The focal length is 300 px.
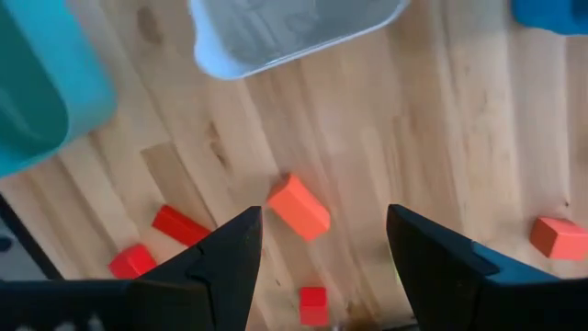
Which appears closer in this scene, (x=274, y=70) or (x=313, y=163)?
(x=274, y=70)

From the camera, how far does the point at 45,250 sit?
0.362 m

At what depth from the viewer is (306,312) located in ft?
1.099

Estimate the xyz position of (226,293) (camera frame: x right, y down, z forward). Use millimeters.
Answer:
(-17, 30, 70)

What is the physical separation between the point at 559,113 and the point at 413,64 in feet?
0.464

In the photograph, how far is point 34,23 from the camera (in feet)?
0.662

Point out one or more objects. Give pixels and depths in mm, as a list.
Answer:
- orange block (299,207): 282 mm

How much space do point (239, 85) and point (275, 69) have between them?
3.6cm

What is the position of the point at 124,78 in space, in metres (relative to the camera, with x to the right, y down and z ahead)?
(-0.165, -0.083, 0.280)

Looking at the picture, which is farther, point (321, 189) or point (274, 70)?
point (321, 189)

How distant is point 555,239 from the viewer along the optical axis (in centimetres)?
28.1

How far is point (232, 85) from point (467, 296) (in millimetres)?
255

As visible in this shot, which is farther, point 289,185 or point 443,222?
point 443,222

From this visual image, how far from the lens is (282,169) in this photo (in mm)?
303

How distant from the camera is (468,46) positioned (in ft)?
0.823

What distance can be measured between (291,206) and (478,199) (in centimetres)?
19.0

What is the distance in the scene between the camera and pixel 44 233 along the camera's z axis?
1.158 feet

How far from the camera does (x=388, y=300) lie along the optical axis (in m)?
0.355
